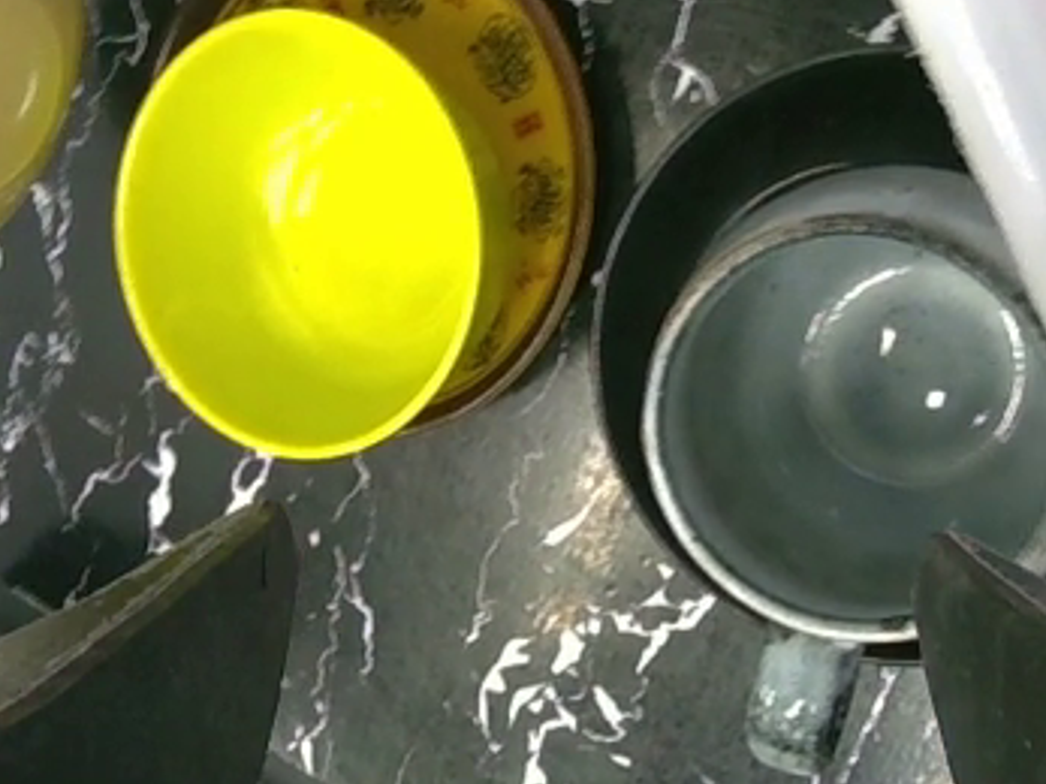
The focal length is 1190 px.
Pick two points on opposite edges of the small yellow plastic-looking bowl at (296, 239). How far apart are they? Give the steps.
Physical size ≈ 11.2 cm
Opposite edges: (298, 10), (298, 456)
Apparent size = 456 − 10 = 446 px
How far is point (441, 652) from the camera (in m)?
0.370
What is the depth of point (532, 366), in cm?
34.1
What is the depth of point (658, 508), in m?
0.318
